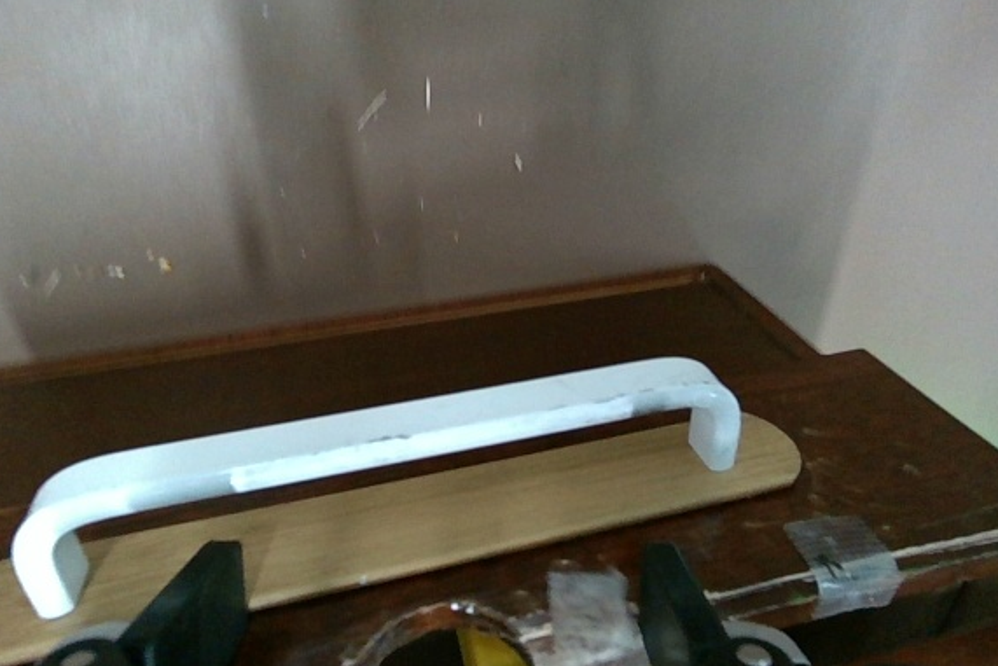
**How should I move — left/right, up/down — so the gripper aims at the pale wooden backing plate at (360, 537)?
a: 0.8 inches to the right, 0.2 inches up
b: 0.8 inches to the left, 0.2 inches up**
b

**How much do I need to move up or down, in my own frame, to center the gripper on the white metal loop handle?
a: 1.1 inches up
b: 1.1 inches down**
a

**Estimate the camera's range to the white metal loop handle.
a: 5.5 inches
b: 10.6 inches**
a

